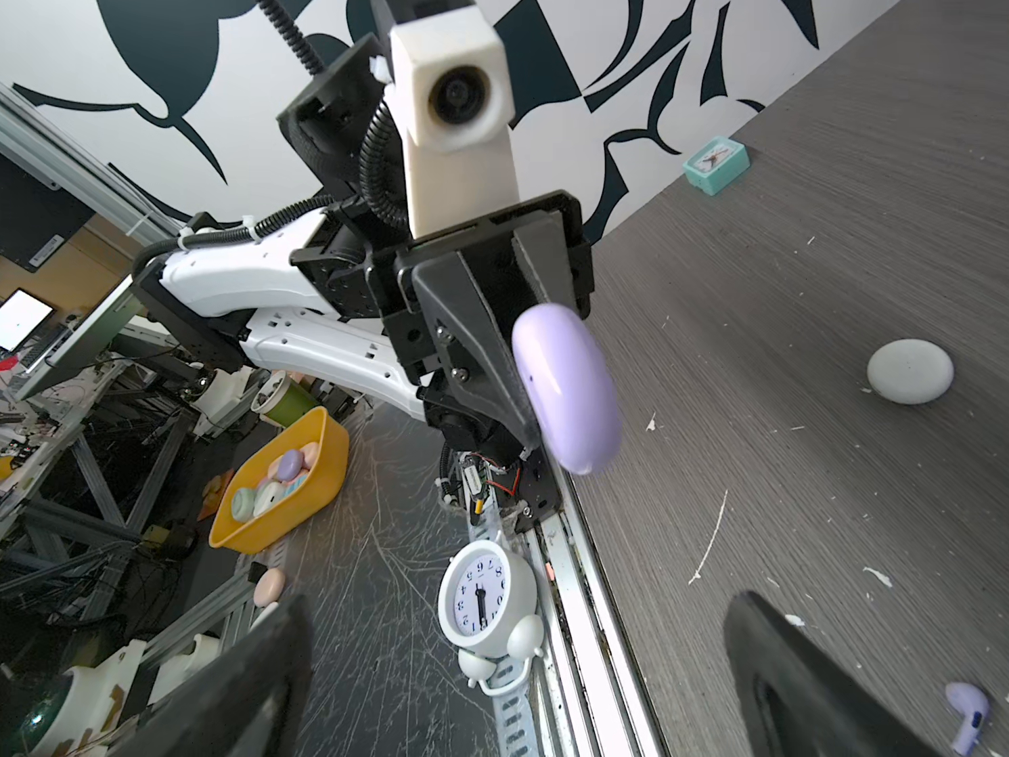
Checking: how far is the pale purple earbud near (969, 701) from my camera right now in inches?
9.5
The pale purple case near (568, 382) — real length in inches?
1.9
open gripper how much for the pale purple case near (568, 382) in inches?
0.9
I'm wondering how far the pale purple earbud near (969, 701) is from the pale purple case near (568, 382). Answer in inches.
11.8
